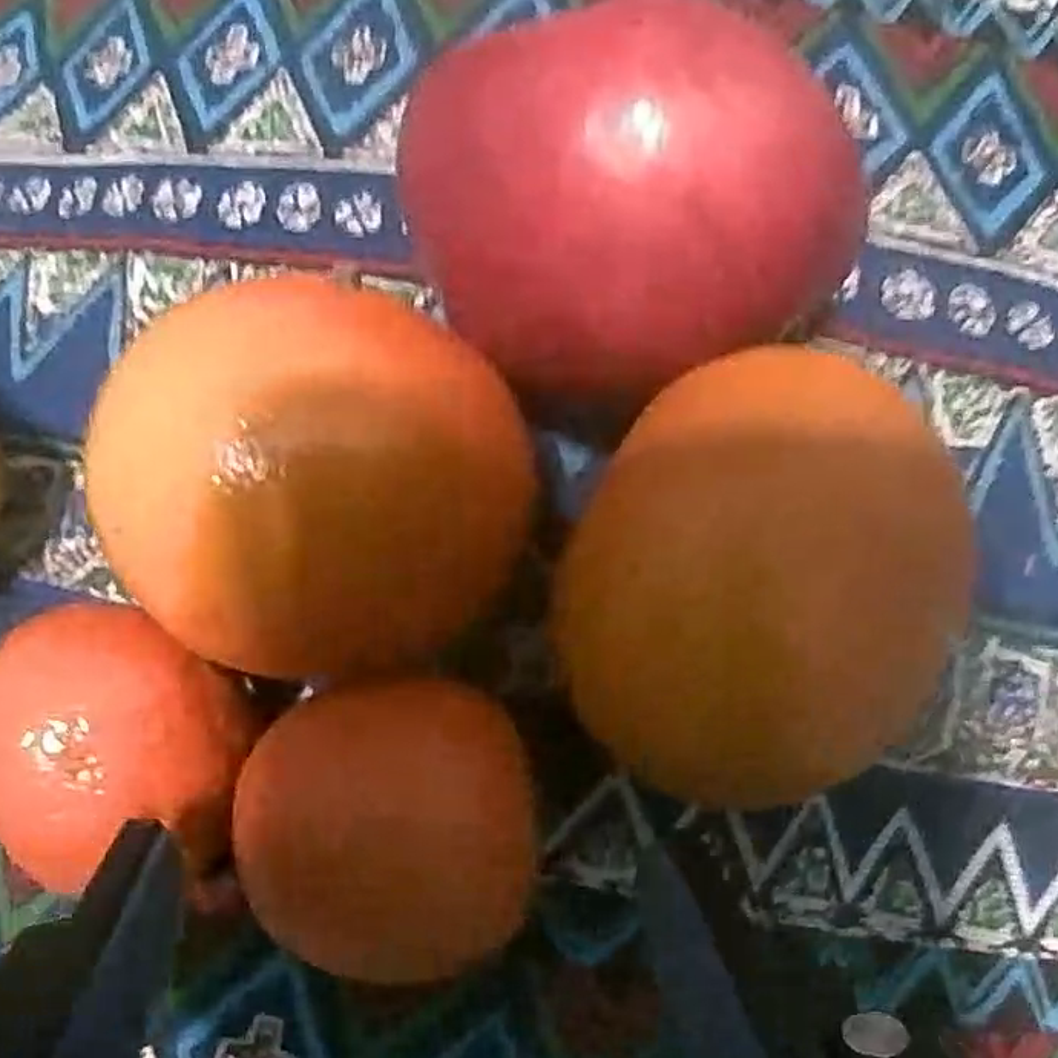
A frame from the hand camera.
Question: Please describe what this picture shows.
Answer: Four orange citrus-like fruits of differing sizes and one rounded, pinkish-red item rest close together on a colourful patterned cloth, with dark gripper fingers visible at the lower edge.

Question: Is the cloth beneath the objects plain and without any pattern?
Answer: No, the cloth is patterned.

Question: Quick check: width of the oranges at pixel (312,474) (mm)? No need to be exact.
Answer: 63 mm

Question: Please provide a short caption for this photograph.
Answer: Colourful produce on a patterned cloth

